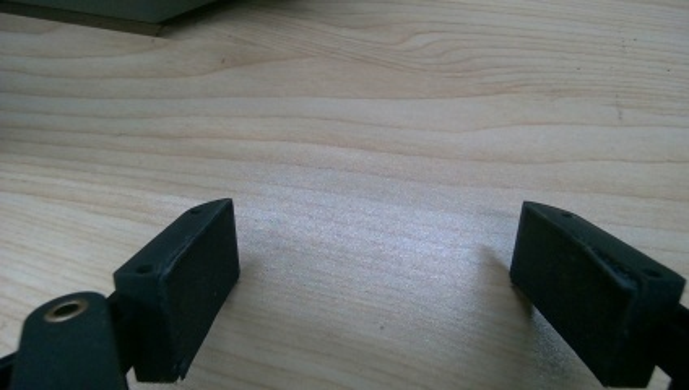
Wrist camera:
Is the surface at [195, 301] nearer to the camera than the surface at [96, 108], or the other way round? The surface at [195, 301]
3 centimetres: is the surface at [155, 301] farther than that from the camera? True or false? True
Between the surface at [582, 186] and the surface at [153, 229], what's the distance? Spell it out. Eighteen centimetres
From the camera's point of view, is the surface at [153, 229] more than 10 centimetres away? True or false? True
